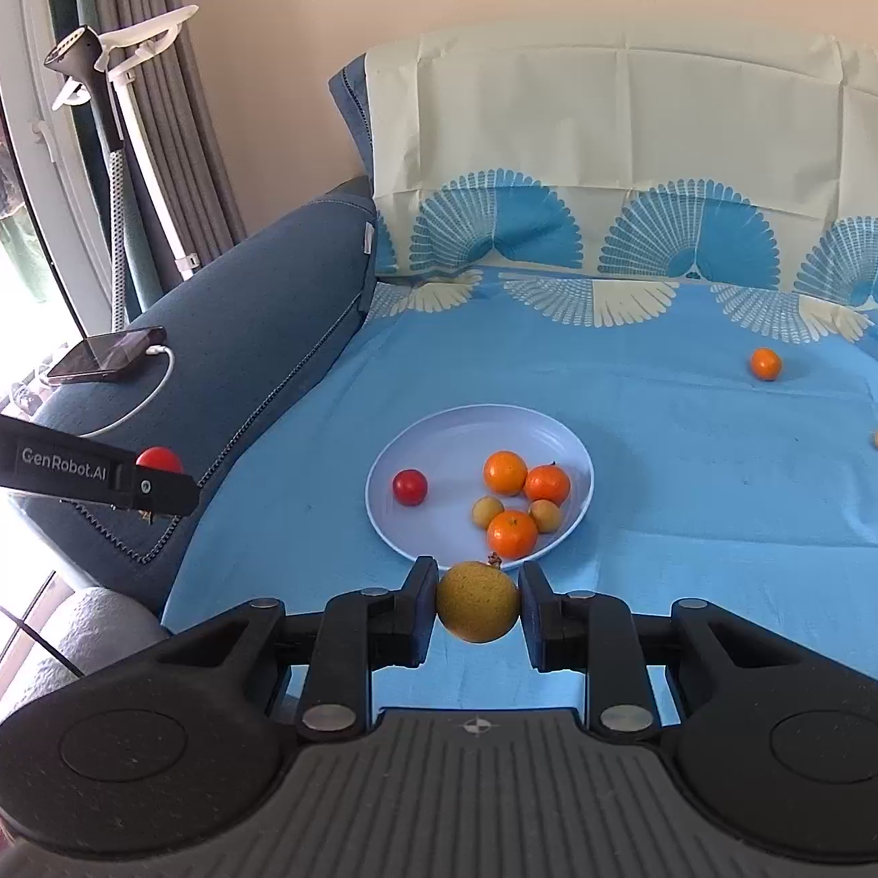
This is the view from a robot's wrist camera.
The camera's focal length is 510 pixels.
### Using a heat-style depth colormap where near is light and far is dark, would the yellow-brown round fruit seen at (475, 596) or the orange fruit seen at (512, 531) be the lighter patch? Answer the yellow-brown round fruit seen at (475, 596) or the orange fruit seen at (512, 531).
the yellow-brown round fruit

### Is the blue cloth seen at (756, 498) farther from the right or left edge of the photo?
left

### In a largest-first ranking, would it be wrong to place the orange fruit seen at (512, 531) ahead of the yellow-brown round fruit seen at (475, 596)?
no

